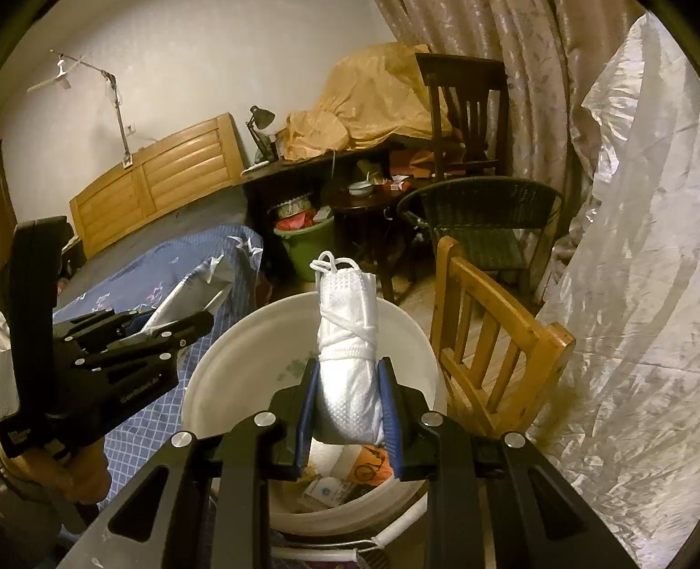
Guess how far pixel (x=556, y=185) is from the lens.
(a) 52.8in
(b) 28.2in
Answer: (b)
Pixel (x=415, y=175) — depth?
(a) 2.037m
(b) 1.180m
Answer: (b)
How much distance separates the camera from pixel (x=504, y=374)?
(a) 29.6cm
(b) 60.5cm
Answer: (a)
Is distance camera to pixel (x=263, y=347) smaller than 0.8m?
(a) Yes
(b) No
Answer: (a)
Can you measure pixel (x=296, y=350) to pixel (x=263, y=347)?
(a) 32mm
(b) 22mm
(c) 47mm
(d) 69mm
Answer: (c)
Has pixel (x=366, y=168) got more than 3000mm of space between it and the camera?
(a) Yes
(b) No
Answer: (b)
